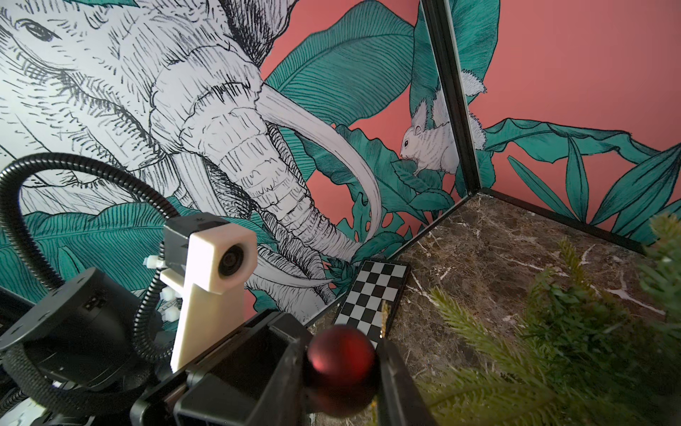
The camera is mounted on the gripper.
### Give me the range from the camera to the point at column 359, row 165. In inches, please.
23.5

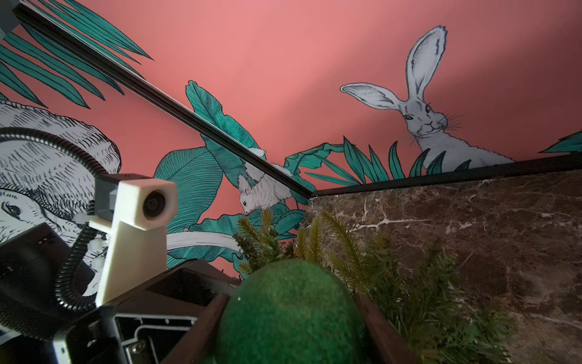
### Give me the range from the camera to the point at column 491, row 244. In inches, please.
13.2

